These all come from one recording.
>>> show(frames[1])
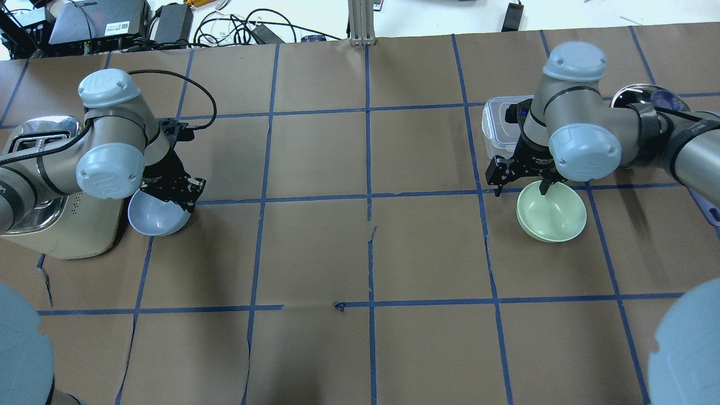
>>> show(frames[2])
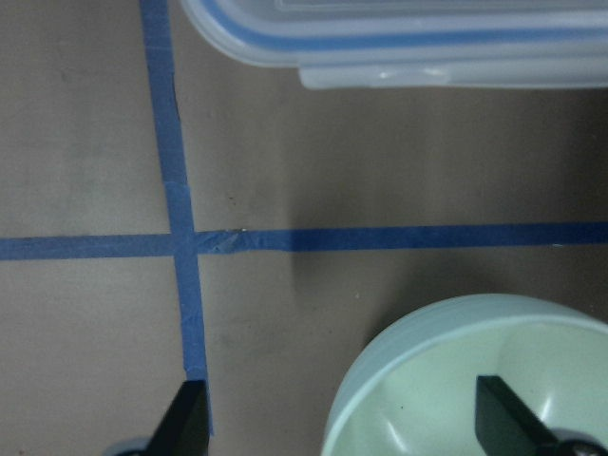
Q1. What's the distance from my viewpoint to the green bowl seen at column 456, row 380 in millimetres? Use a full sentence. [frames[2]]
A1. The distance between the lens and the green bowl seen at column 456, row 380 is 204 millimetres.

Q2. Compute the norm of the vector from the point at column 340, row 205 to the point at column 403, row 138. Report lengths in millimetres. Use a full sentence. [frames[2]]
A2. The point at column 340, row 205 and the point at column 403, row 138 are 37 millimetres apart.

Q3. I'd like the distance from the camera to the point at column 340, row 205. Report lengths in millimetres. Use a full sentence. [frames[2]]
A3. The point at column 340, row 205 appears at a camera distance of 183 millimetres.

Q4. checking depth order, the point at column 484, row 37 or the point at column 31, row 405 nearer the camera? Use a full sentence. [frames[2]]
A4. Comparing the point at column 484, row 37 and the point at column 31, row 405, the smaller distance from the camera belongs to the point at column 484, row 37.

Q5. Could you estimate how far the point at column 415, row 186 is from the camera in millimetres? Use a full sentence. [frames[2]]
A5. The depth of the point at column 415, row 186 is 181 millimetres.

